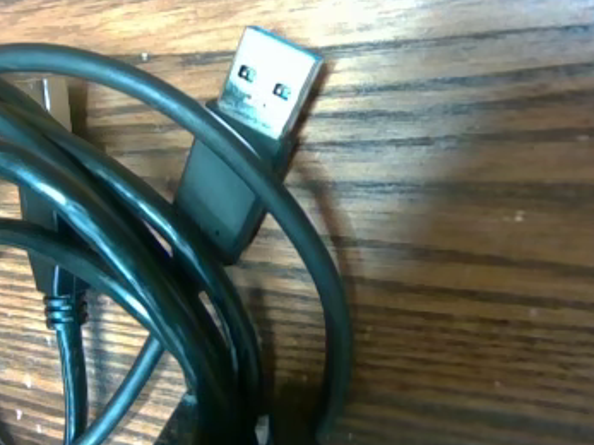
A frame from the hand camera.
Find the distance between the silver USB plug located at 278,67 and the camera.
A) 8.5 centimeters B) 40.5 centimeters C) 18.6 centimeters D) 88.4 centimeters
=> A) 8.5 centimeters
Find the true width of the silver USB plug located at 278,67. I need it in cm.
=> 1.3 centimeters
